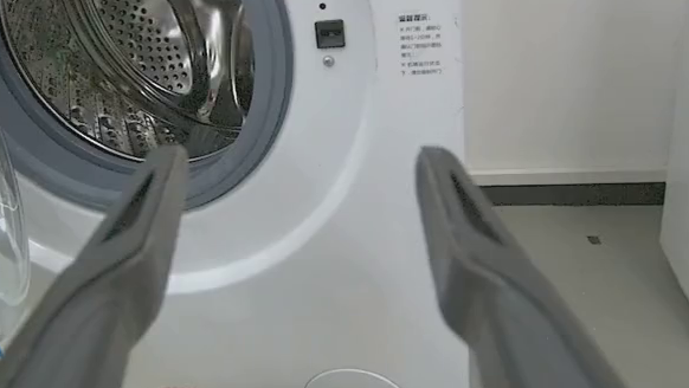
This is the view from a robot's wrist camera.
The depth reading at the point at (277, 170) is 20.2 inches.
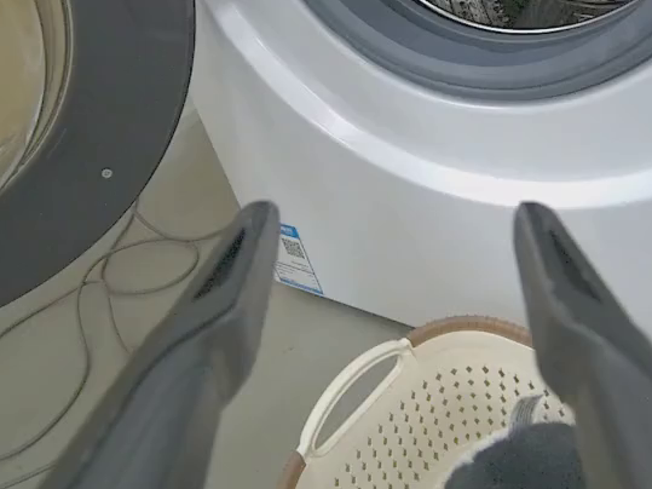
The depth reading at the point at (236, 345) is 3.5 inches.
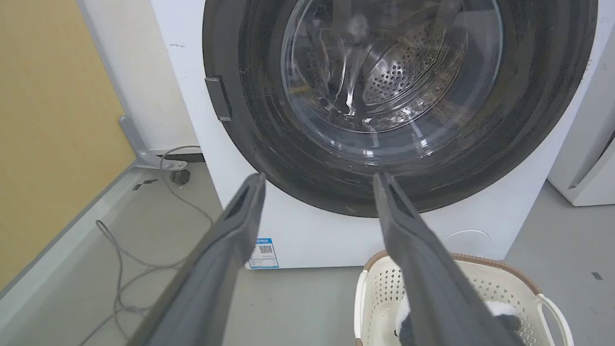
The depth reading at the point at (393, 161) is 18.0 inches.
